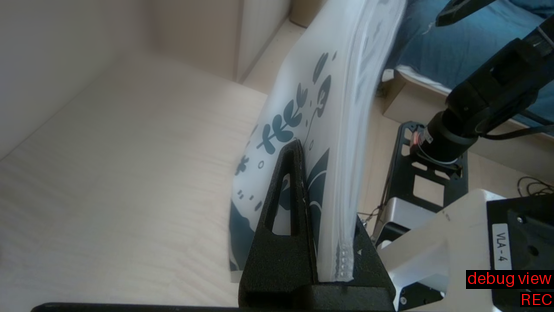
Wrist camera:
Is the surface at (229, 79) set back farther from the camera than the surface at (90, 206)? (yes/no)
yes
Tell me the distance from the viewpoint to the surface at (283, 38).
roughly 68.4 inches
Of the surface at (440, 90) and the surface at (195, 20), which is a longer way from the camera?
the surface at (440, 90)
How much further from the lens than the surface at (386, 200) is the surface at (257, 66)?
roughly 41.2 inches
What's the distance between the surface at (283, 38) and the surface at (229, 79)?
roughly 56.8 inches
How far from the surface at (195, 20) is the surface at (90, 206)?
roughly 10.6 inches
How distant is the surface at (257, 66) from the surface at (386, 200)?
roughly 49.0 inches
